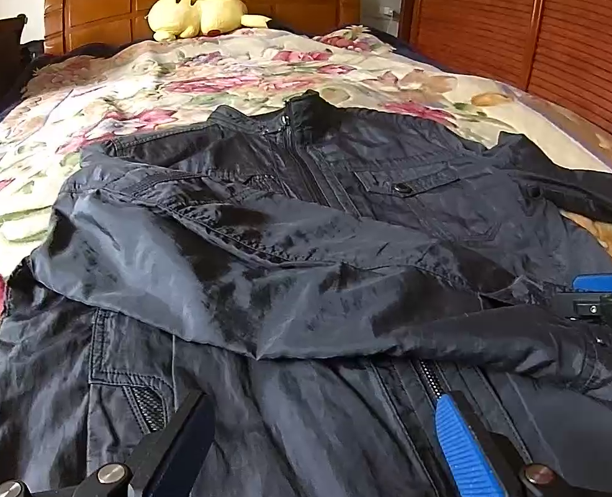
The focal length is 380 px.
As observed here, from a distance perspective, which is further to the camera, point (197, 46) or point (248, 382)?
point (197, 46)

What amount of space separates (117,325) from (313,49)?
1232 millimetres

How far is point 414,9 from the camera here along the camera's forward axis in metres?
1.362

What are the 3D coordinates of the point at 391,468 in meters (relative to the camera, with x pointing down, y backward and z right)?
(0.094, -0.143, 0.037)

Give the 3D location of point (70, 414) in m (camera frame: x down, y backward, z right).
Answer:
(0.083, -0.161, -0.127)

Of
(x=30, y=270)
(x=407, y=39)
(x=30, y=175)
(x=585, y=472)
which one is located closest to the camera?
(x=585, y=472)

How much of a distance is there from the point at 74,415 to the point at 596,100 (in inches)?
44.01

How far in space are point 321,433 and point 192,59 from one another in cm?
124.8

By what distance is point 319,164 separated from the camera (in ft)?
1.344

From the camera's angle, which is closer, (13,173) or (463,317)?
(463,317)

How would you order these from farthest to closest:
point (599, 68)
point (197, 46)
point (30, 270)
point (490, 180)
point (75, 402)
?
point (197, 46)
point (599, 68)
point (490, 180)
point (30, 270)
point (75, 402)

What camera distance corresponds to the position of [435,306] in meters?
0.210

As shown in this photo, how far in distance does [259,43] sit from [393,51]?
0.502m

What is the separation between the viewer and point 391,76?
0.860 metres

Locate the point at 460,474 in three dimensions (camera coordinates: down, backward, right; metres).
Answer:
(0.058, -0.081, 0.041)

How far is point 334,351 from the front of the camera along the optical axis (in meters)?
0.194

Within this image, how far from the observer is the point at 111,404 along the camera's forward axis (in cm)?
16.9

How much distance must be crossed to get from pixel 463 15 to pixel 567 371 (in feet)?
4.534

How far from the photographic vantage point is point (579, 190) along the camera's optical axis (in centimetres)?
38.3

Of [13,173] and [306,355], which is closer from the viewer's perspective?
[306,355]

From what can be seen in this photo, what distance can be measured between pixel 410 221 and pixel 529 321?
0.156 meters

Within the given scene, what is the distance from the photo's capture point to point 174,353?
0.200m

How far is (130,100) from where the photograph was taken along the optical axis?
725 mm
